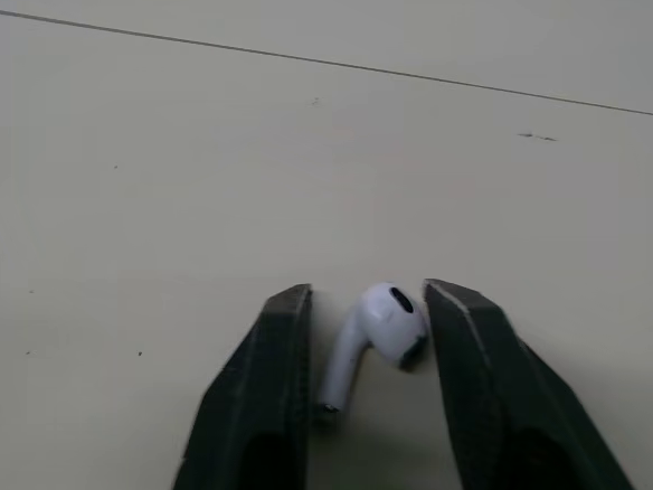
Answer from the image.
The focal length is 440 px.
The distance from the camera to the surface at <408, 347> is 0.086 meters.
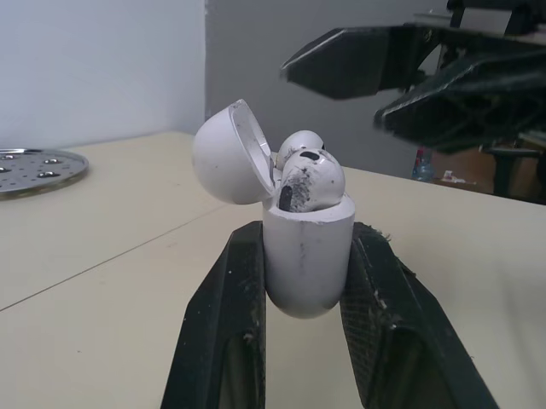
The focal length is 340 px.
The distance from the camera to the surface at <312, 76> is 0.133 meters.
